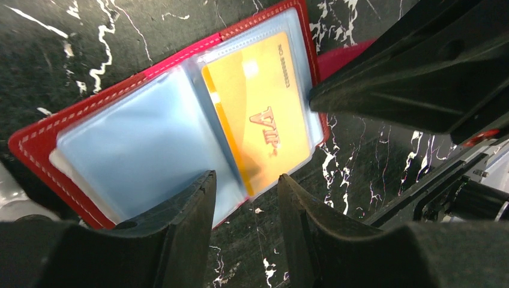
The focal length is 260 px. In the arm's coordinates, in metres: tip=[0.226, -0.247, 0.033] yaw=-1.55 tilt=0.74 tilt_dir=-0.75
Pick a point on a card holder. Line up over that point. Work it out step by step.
Card holder: pixel (144, 138)
Going straight down, the gripper lands at: (239, 172)
Error right in the image ≈ -0.048 m
Error up in the image ≈ 0.030 m
Image right, in the arm's axes = (cos(yaw), sin(yaw)) = (cos(-1.55), sin(-1.55)) = (0.021, -1.000)
Image up, in the arm's axes = (-sin(yaw), cos(yaw)) = (1.000, 0.021)
Move = error right * image right + error up * image up = -0.048 * (0.021, -1.000) + 0.030 * (1.000, 0.021) = (0.029, 0.049) m
New position = tip + move = (0.226, -0.247) + (0.029, 0.049) = (0.255, -0.198) m
Length of the move = sqrt(0.029^2 + 0.049^2) = 0.057 m
Lined up to begin with (within 0.02 m)? 0.057 >= 0.02, so no
